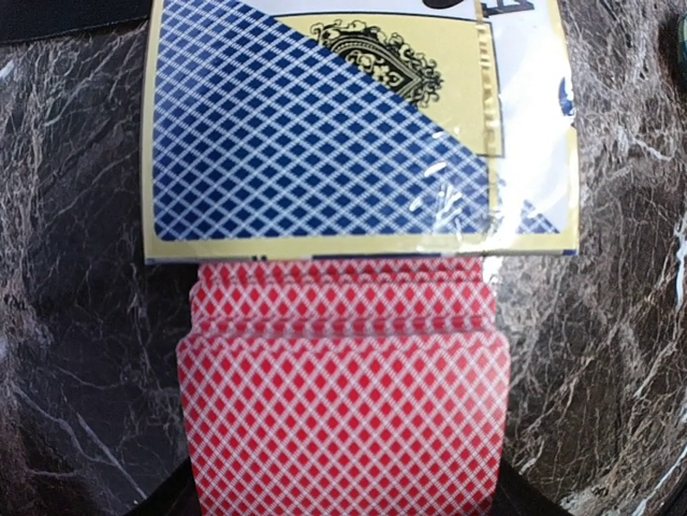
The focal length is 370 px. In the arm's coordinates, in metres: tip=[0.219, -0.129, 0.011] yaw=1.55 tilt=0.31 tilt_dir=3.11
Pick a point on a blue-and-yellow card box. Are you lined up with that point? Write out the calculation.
Blue-and-yellow card box: pixel (354, 129)
Spot straight below the gripper: (342, 451)
Offset right in the image ≈ 0.002 m
Offset up in the image ≈ 0.080 m
Image right, in the arm's axes = (cos(yaw), sin(yaw)) = (cos(1.55), sin(1.55)) = (0.021, 1.000)
Image up, in the arm's axes = (-sin(yaw), cos(yaw)) = (-1.000, 0.021)
Move = offset right × image right + offset up × image up = 0.002 × (0.021, 1.000) + 0.080 × (-1.000, 0.021) = (-0.080, 0.004) m
Goal = tip + move = (0.219, -0.129) + (-0.080, 0.004) = (0.139, -0.125) m
Distance to move = √((-0.080)² + 0.004²) = 0.080 m
Lined up (within 0.02 m)? 0.080 ≥ 0.02, so no
